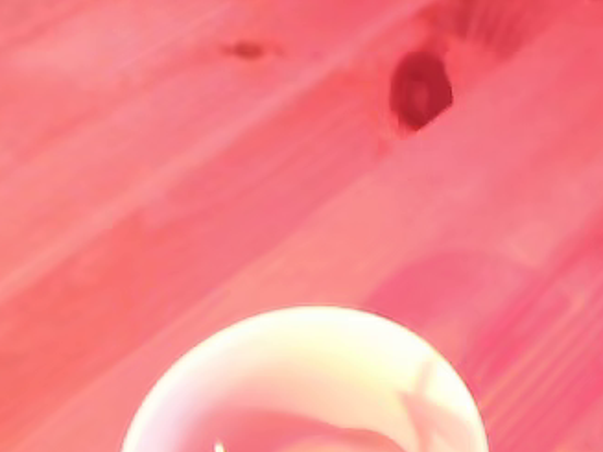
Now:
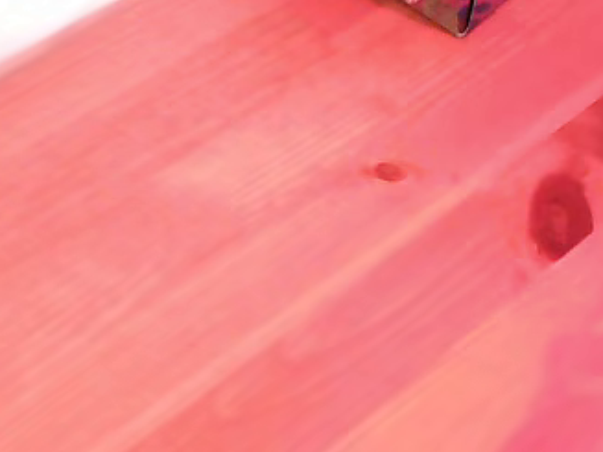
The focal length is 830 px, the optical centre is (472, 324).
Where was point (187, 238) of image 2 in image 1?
[39, 117]
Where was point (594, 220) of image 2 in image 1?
[454, 94]
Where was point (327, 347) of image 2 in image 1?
[187, 217]
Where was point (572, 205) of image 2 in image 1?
[432, 81]
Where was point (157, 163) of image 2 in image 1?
[7, 46]
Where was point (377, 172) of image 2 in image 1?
[236, 51]
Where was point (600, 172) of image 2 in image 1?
[459, 50]
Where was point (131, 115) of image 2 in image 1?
out of view
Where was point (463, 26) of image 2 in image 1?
out of view
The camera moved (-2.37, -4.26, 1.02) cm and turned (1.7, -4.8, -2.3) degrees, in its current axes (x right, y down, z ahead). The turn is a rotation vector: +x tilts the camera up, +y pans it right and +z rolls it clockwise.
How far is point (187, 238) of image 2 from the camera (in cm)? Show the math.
In image 1: (39, 117)
Lens distortion: small
Corrected for the turn = (39, 117) rotated by (-1.7, 4.8, 2.3) degrees = (134, 135)
Disparity in y = 135 - 238 = -103 px
Pixels from centre = 135 - 324 = -189 px
Depth = (focal length * move down - pixels from centre * move ahead) / disparity = (830 * (-4.26) - (-189) * 1.02) / (-103) = (-3535.8 - (-192.78)) / (-103) = -3343.02 / (-103) = 32.5 cm
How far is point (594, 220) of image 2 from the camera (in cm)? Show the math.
In image 1: (454, 94)
Lens distortion: small
Corrected for the turn = (454, 94) rotated by (-1.7, 4.8, 2.3) degrees = (532, 121)
Disparity in y = 121 - 220 = -99 px
Pixels from centre = 121 - 324 = -203 px
Depth = (focal length * move down - pixels from centre * move ahead) / disparity = (830 * (-4.26) - (-203) * 1.02) / (-99) = (-3535.8 - (-207.06)) / (-99) = -3328.74 / (-99) = 33.6 cm
